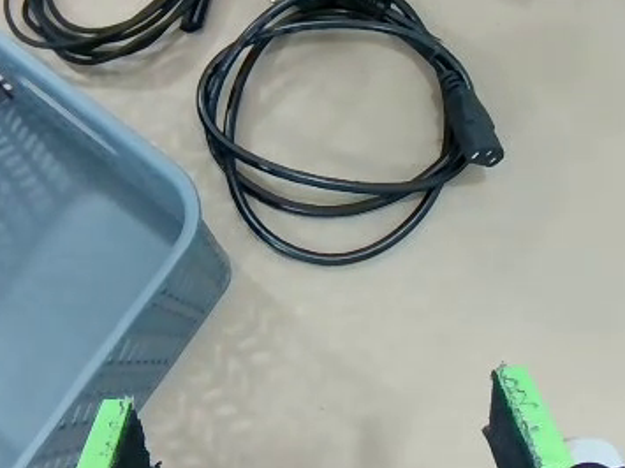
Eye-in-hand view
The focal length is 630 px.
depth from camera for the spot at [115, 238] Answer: 0.360 m.
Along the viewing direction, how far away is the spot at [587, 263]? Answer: 0.343 m.
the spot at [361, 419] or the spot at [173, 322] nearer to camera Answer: The spot at [173, 322].
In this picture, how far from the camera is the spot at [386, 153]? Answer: 0.362 m.
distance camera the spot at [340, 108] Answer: 0.369 m.
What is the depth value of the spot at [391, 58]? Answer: 0.375 m.
